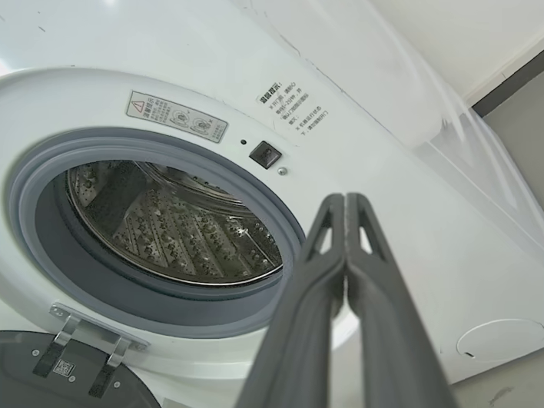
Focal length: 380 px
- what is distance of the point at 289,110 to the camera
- 0.292 m
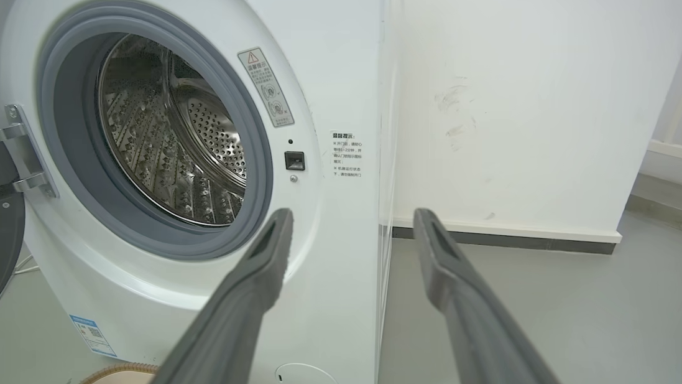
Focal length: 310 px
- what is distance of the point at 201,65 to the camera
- 0.324 m
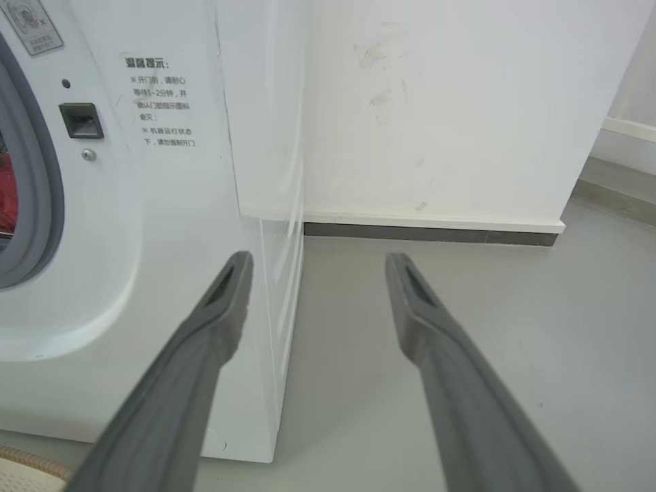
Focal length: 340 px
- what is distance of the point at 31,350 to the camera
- 0.328 m
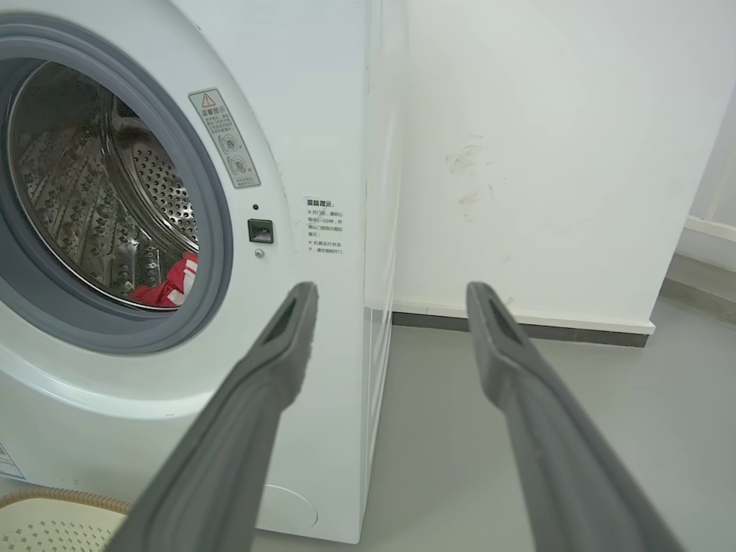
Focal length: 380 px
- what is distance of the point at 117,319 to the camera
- 0.486 m
